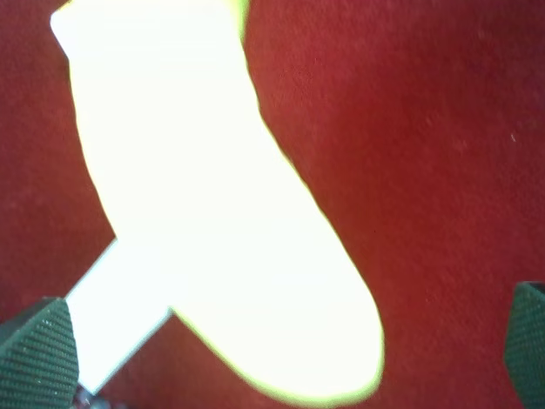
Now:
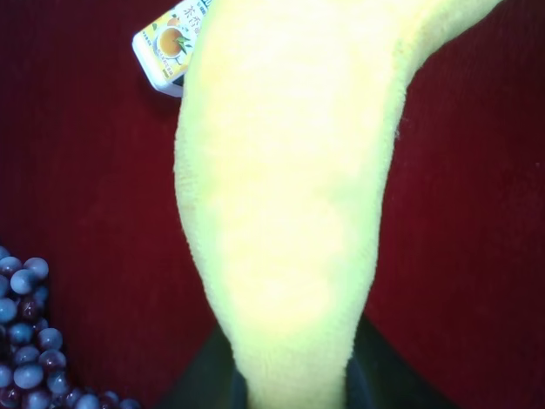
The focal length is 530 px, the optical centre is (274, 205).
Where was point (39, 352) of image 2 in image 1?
out of view
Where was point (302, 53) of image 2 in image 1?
out of view
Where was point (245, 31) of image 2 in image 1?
out of view
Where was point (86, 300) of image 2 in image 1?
[20, 287]
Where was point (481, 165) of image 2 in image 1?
[382, 132]
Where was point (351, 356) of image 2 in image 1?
moved
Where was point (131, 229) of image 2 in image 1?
[62, 213]
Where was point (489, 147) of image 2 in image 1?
[388, 115]
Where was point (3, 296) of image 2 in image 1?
out of view
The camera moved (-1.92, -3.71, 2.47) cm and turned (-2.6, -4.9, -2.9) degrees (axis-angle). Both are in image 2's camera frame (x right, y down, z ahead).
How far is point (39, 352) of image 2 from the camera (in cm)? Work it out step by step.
In image 1: out of view, so can't triangulate
Estimated depth ≈ 37.3 cm
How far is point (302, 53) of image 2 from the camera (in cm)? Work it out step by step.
In image 1: out of view, so can't triangulate
Estimated depth ≈ 9.4 cm
